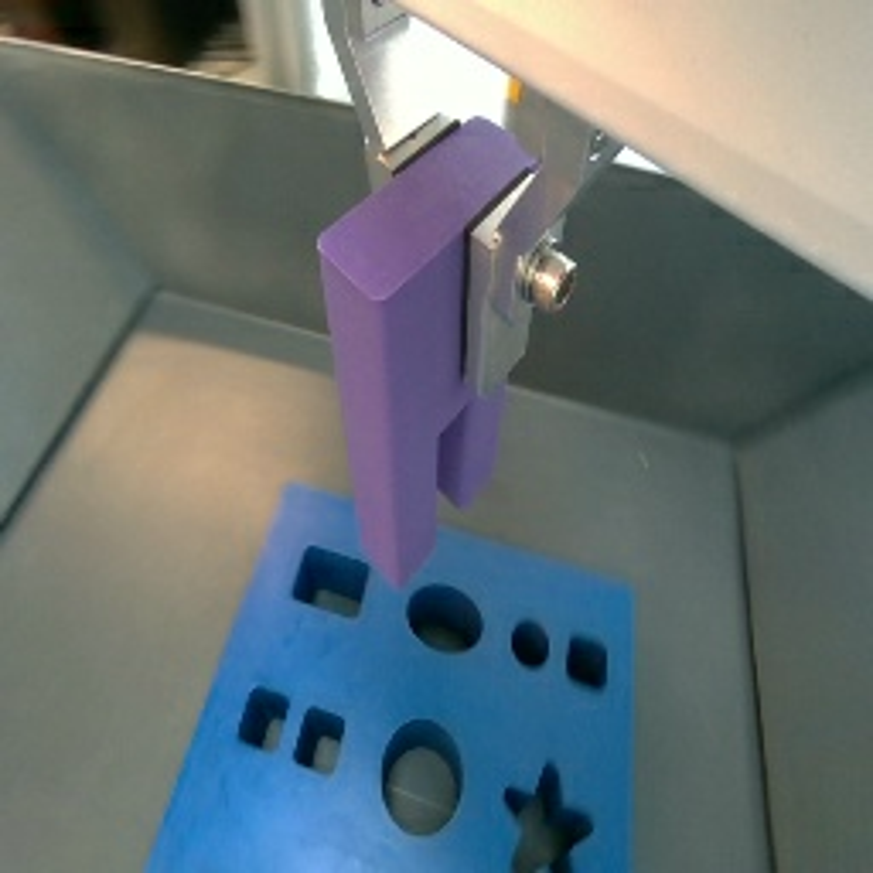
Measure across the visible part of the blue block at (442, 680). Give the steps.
Actual span ≈ 23.1 cm
Opposite edges: (216, 680), (629, 680)
Apparent span = 629 − 216 = 413 px
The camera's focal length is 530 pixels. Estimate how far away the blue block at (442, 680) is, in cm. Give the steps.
Depth = focal length × actual span / apparent span = 530 × 23.1 / 413 = 29.6 cm
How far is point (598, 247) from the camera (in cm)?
38.8
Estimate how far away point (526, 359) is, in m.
0.448
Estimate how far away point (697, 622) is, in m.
0.368
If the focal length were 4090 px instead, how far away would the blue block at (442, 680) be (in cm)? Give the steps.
Depth = focal length × actual span / apparent span = 4090 × 23.1 / 413 = 228.8 cm
